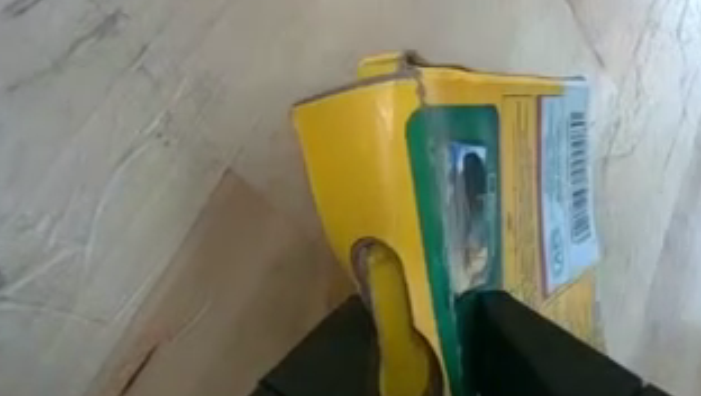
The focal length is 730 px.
Quick check: how far is the spot at pixel column 430, row 262 from the box near column 481, row 264?

The distance is about 1.6 cm.

Camera-to-spot at pixel column 425, row 59 range?

The camera is 14.3 cm from the spot at pixel column 425, row 59.

What's the depth of the box near column 481, row 264 in this frame?

It's 10.4 cm away.

Estimate depth: the spot at pixel column 93, row 374.

9.9 cm or so.

